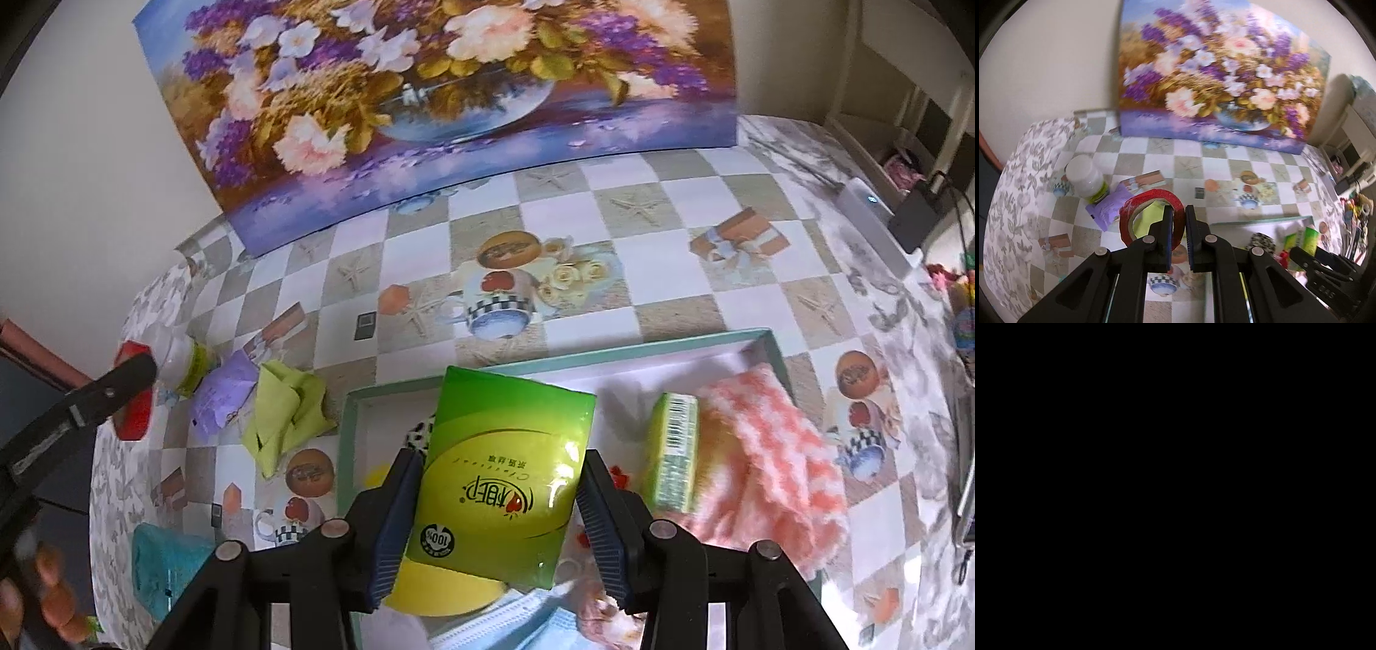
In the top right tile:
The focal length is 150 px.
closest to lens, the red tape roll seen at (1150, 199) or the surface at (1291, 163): The red tape roll seen at (1150, 199).
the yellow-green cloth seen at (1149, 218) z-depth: 25 centimeters.
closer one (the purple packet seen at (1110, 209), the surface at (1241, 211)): The purple packet seen at (1110, 209).
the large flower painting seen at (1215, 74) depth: 28 centimeters.
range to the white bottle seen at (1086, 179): 20 centimeters.
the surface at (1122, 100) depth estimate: 31 centimeters.
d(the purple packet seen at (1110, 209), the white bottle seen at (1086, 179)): 7 centimeters.
